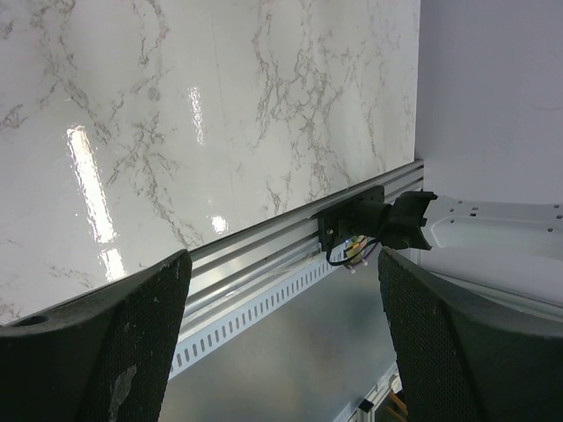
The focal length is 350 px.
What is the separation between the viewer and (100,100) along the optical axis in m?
0.296

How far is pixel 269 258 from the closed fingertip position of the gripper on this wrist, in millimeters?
338

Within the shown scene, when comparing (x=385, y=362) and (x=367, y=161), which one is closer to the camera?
(x=367, y=161)

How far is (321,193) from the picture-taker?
0.549 m

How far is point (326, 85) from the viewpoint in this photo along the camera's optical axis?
512 mm

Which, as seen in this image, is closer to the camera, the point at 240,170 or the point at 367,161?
the point at 240,170

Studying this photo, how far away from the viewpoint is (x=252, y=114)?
0.420 m

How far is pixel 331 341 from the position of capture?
0.641 metres

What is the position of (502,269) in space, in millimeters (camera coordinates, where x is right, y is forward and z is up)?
(478, 756, -126)

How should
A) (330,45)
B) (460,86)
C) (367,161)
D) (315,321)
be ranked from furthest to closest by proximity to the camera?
(460,86) → (367,161) → (315,321) → (330,45)

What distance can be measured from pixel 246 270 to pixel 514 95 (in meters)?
0.614

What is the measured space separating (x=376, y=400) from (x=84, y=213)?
0.828m

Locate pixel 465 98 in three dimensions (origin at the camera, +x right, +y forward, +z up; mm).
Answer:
(376, 718, 240)

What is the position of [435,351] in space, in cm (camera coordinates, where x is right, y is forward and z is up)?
(4.0, 9.1, -3.7)

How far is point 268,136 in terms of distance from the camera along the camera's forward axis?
17.53 inches

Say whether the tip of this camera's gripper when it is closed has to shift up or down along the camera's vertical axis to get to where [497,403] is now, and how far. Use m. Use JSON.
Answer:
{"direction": "down", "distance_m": 0.019}

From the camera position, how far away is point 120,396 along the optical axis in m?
0.089

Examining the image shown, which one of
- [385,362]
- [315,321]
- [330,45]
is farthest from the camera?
[385,362]

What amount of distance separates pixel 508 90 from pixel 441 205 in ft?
1.159

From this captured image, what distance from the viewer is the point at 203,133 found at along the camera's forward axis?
37.5 centimetres

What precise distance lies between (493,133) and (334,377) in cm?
59.1

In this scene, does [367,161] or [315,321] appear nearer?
[315,321]

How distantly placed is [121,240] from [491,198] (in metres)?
0.738

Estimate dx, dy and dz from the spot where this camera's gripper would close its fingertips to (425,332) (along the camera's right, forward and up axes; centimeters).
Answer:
(4.1, -5.1, -1.6)

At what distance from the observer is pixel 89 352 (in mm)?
75

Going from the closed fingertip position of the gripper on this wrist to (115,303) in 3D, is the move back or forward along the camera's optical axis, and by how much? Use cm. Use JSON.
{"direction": "back", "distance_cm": 6.0}

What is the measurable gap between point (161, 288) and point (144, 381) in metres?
0.029
